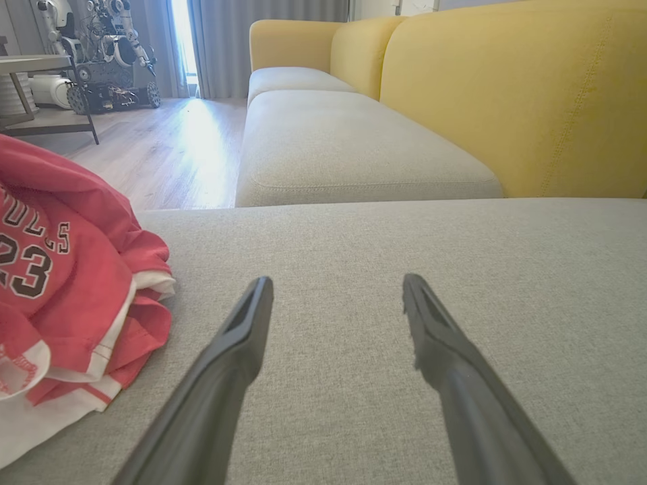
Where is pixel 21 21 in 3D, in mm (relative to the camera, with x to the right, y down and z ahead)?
(-2669, -1960, 2891)

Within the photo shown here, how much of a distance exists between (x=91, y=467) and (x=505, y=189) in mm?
830

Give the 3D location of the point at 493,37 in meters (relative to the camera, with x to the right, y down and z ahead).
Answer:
(0.412, -0.499, 0.787)

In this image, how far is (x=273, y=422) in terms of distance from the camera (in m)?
0.191

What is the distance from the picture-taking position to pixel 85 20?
109.96 inches

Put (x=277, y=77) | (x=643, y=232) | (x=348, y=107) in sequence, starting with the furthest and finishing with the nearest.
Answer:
1. (x=277, y=77)
2. (x=348, y=107)
3. (x=643, y=232)

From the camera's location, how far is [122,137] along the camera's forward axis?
83.58 inches

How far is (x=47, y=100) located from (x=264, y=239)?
355.2 cm

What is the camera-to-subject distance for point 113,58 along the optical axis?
2.815 meters

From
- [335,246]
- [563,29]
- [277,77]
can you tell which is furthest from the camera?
[277,77]

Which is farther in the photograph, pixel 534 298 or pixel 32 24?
pixel 32 24

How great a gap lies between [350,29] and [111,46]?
6.826 ft

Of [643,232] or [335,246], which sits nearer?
[335,246]

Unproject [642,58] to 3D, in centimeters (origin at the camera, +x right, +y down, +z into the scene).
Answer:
(55.9, -32.4, 54.0)

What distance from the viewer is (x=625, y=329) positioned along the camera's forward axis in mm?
248

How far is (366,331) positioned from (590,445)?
15.3cm

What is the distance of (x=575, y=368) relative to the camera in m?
0.220

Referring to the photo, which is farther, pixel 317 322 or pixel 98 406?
pixel 317 322

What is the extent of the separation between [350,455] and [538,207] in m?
0.444

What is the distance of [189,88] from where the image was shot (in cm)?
345.4

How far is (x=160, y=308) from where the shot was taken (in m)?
0.236

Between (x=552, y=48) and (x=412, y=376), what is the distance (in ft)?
2.382

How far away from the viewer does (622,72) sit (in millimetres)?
547
